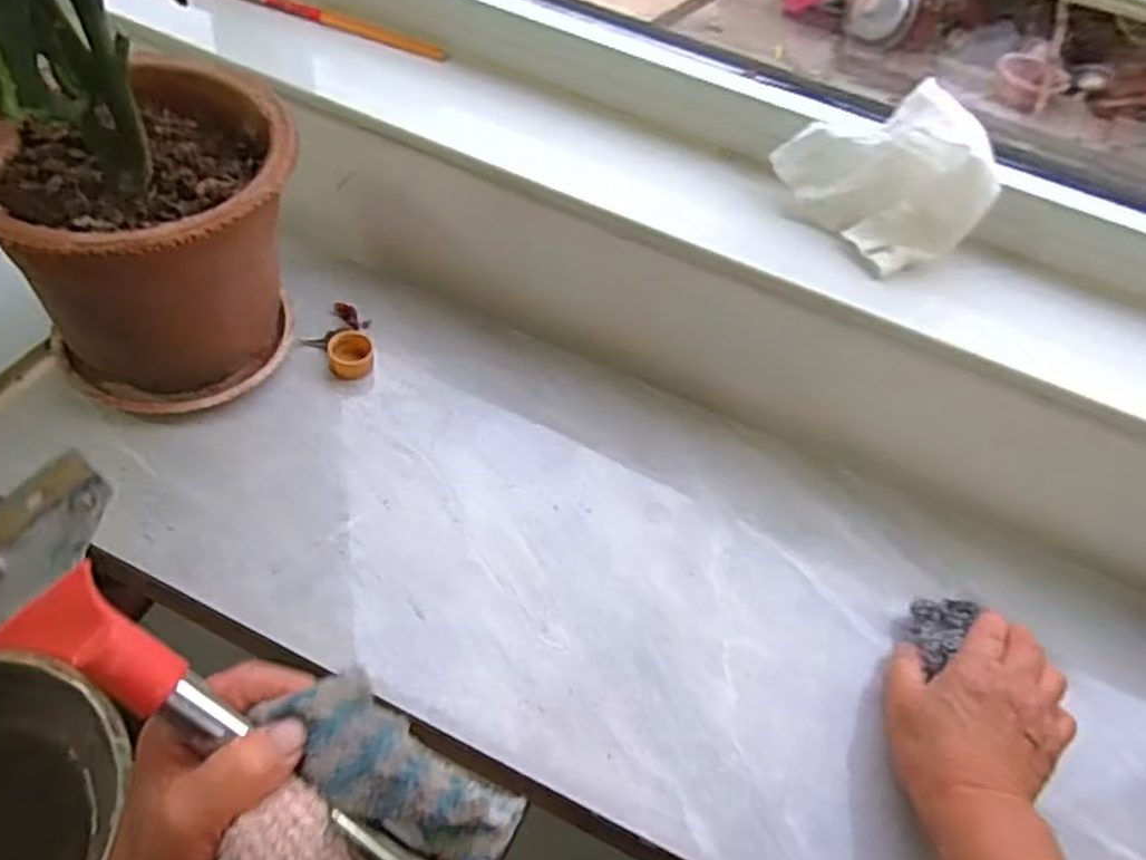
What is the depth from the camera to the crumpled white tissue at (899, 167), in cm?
56.2
